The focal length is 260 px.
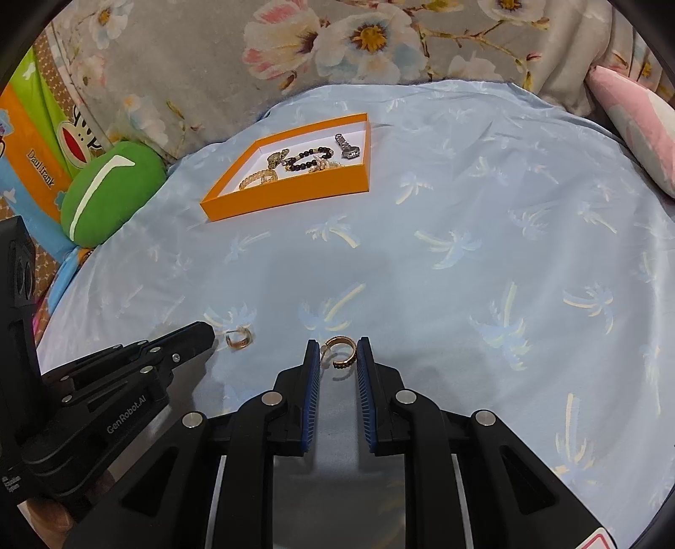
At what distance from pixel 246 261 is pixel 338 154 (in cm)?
21.0

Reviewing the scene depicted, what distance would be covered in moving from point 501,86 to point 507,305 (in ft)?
1.761

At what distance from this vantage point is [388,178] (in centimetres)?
25.9

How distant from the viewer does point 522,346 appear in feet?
0.377

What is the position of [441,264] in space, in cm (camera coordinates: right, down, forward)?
(6.9, -1.3, 16.7)

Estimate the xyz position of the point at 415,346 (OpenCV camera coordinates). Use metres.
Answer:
(0.041, 0.034, 0.136)

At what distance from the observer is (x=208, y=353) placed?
16.6 cm

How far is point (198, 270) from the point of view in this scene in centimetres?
23.8

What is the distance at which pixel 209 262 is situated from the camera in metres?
0.240

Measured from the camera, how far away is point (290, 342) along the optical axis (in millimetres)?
157

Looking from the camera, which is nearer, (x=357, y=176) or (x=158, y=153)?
(x=357, y=176)

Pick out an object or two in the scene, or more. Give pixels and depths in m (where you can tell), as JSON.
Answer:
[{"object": "small gold earring", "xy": [238, 339], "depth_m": 0.168}, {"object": "pink pillow", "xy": [641, 123]}, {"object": "orange box", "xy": [291, 194], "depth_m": 0.263}, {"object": "gold hoop earring", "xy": [341, 351]}, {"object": "printed orange bag", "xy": [30, 148]}, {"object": "green cushion", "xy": [110, 192]}]

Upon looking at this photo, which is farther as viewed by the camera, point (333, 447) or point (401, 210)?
point (401, 210)

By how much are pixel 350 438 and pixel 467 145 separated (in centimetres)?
34.3

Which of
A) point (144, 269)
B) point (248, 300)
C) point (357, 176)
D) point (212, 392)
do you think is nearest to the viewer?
point (212, 392)

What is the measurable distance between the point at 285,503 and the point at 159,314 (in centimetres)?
20.5

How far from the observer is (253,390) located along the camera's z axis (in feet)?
0.462

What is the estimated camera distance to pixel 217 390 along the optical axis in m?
0.145
